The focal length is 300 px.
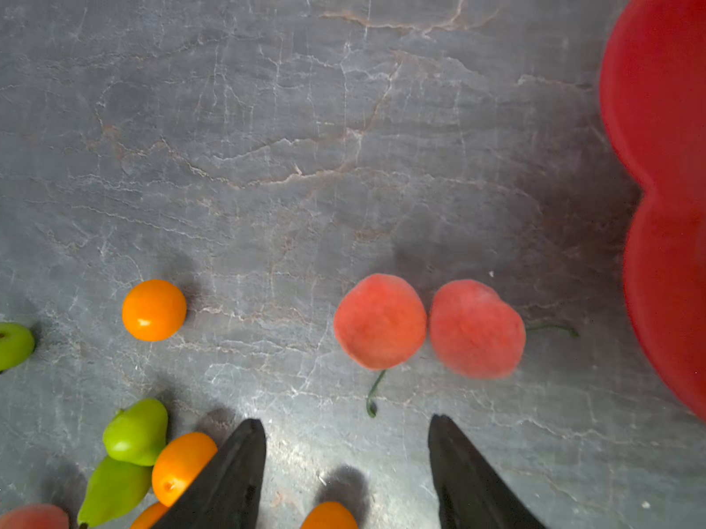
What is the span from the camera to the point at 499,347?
11.8 centimetres

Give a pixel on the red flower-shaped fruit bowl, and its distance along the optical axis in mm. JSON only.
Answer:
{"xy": [687, 114], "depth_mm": 128}

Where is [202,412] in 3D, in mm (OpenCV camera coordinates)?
(-92, 85, 180)

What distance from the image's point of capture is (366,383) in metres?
0.163

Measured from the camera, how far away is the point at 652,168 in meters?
0.102

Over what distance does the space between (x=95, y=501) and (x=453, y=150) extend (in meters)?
0.259

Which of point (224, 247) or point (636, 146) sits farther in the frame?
point (224, 247)

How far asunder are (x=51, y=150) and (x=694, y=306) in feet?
1.245

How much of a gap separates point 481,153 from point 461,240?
0.148 ft

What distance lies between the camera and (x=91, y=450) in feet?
0.635

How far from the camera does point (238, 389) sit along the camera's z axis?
6.95 inches

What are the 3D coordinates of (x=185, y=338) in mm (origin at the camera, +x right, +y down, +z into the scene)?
(-107, 44, 186)

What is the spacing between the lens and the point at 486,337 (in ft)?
0.388

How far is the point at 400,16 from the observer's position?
173 mm

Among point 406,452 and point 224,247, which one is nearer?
point 406,452

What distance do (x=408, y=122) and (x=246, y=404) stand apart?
0.591ft

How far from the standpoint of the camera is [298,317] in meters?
0.173
